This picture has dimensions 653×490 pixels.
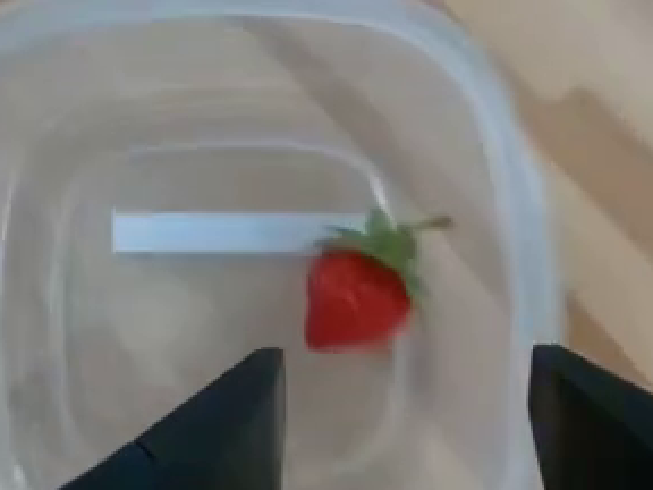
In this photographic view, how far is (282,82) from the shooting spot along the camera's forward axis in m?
0.242

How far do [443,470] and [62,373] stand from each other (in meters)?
0.120

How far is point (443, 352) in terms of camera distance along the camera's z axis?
229mm

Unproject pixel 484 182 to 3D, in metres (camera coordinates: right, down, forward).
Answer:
(0.051, -0.020, 0.238)

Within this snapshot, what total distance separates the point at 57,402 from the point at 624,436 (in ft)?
0.619

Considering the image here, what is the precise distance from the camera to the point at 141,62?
0.242 metres

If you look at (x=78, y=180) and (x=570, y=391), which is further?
(x=78, y=180)

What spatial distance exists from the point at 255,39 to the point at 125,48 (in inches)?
1.66

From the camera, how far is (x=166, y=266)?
23.1 centimetres

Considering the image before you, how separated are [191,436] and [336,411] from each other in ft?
0.505

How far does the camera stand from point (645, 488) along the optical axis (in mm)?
71

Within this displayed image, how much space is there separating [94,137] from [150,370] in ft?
0.251

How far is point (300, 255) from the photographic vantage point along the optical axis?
233 millimetres

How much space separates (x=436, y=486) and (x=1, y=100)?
0.602 feet

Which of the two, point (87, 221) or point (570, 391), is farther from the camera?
point (87, 221)

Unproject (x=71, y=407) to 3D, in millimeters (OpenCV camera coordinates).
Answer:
(-77, 49, 224)

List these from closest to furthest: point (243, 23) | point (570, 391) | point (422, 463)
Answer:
1. point (570, 391)
2. point (422, 463)
3. point (243, 23)

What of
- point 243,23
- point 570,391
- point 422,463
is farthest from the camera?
point 243,23

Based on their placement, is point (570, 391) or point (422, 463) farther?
point (422, 463)

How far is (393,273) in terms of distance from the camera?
208mm

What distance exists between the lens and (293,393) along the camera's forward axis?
0.226 m

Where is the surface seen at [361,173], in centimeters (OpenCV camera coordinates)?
(1.1, -2.3, 23.8)

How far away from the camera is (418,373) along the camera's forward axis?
228 millimetres
